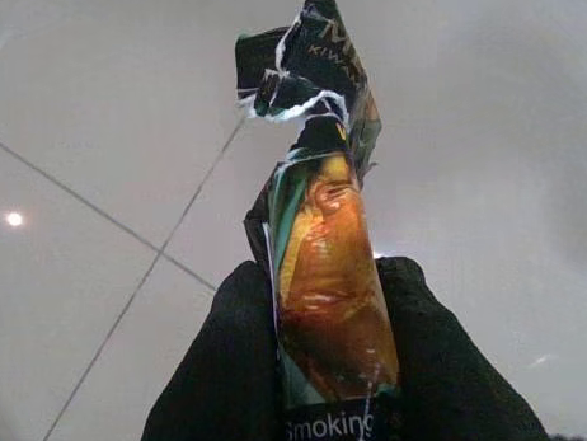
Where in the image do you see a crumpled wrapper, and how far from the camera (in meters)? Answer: [323, 237], 0.075 meters
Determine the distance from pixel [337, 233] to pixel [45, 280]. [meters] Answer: 0.711 meters
